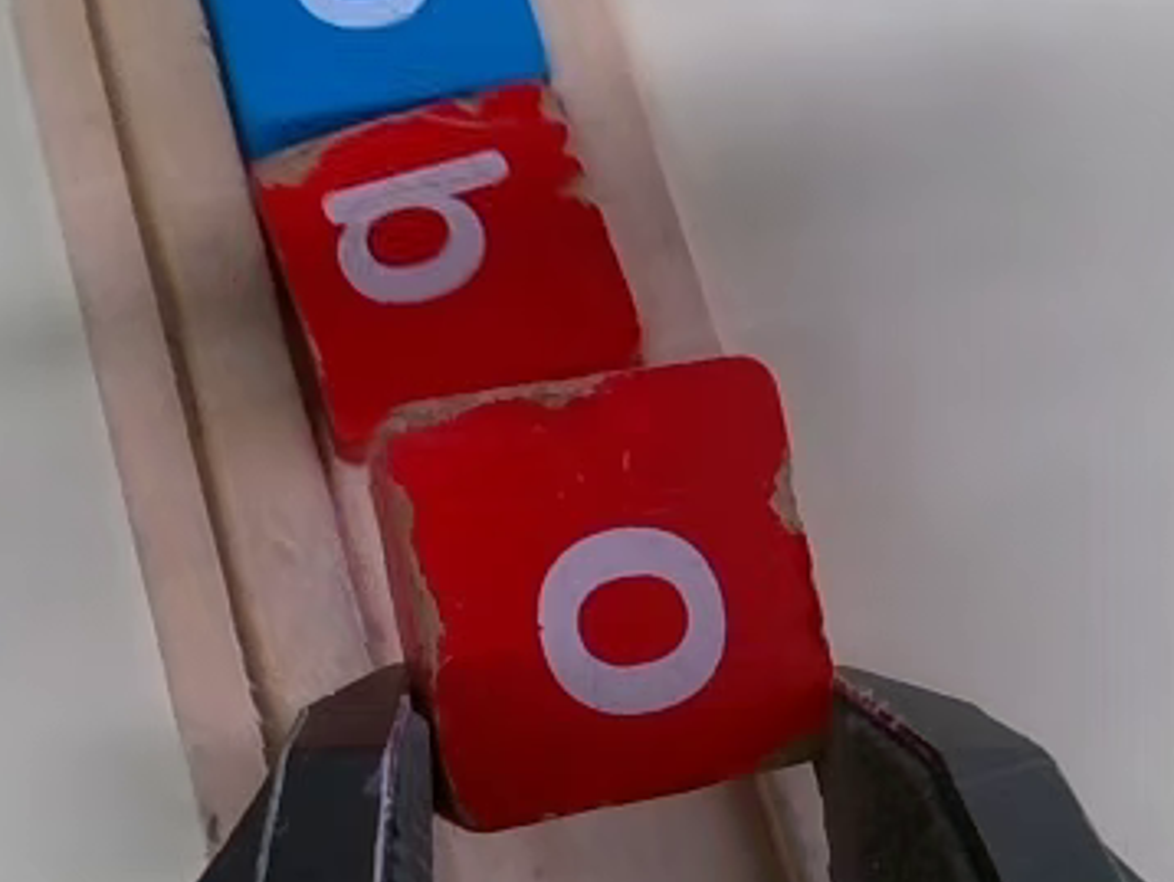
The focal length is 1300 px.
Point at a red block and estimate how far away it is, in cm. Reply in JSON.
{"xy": [611, 624], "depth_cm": 9.0}
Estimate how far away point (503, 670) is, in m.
0.090
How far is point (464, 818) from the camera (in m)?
0.091
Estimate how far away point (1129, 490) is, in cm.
13.8
